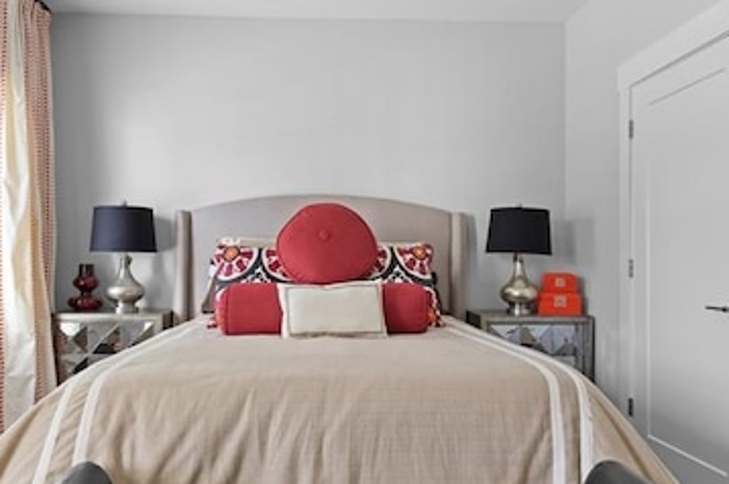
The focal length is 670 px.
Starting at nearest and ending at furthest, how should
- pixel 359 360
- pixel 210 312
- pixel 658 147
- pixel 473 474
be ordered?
pixel 473 474, pixel 359 360, pixel 658 147, pixel 210 312

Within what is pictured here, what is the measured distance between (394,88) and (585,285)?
1631 millimetres

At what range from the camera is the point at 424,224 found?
13.2 ft

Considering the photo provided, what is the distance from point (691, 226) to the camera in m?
2.93

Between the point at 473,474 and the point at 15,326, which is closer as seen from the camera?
the point at 473,474

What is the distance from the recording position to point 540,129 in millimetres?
4231

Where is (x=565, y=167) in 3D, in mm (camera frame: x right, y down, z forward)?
(1226, -447, 4223)

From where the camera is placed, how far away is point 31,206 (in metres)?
3.45

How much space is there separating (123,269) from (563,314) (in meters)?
2.54

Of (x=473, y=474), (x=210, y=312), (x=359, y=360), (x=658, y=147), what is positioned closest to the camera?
(x=473, y=474)

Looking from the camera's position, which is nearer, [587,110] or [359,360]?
[359,360]

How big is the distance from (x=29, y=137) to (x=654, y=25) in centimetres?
315

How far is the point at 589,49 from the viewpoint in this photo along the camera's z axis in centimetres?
394

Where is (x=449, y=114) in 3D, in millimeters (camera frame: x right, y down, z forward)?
(507, -767, 4165)

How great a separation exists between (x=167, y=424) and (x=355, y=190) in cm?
262

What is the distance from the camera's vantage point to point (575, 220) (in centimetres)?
407

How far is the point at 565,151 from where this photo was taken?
167 inches

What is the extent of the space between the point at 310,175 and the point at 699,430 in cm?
243

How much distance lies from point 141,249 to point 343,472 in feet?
7.90

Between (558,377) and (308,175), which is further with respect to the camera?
(308,175)

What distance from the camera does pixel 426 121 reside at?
415cm

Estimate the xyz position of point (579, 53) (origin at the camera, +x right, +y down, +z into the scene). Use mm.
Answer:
(1250, -1093, 4071)

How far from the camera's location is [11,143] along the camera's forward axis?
133 inches
